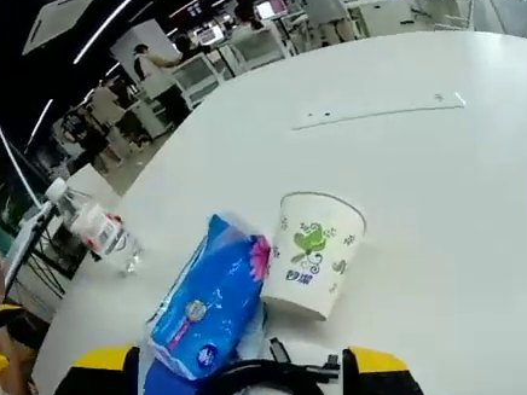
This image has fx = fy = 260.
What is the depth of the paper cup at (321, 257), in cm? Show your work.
Actual size ≈ 5.5 cm
Edges: (272, 246), (348, 263)
Apparent size = √((348 - 272)² + (263 - 246)²) = 78 px
Depth = focal length · actual size / apparent size = 260 · 5.5 / 78 = 18.3 cm
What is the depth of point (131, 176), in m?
3.208
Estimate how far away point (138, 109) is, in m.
3.458
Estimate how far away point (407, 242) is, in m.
0.181
